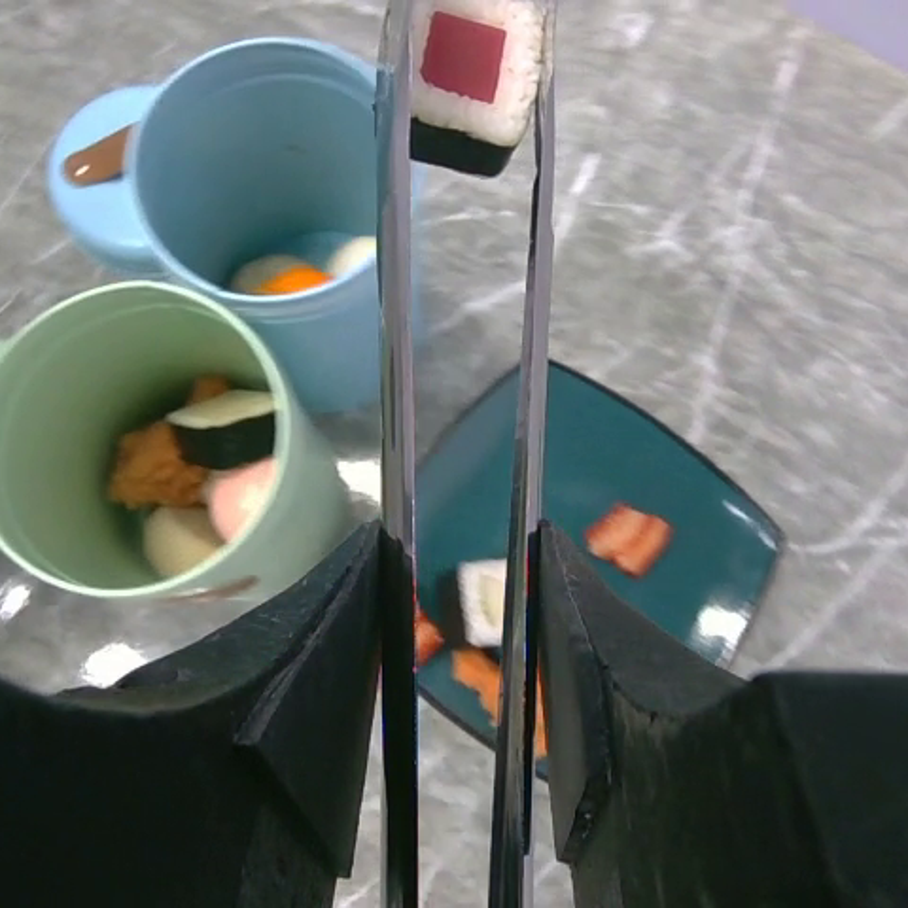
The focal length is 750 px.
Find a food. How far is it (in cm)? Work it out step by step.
Pixel: (479, 65)
Opposite edges: (413, 86), (538, 88)
Size in the image = √((538 − 413)² + (88 − 86)²) = 125 px
True size ≈ 2.7 cm
Distance = focal length × true size / size in the image = 750 × 2.7 / 125 = 16.2 cm
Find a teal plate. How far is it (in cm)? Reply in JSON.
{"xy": [610, 454], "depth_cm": 39.8}
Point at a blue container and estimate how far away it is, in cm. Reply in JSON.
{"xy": [252, 150], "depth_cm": 32.1}
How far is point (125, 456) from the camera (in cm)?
33.1
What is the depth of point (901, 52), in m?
0.47
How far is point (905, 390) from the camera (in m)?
0.44
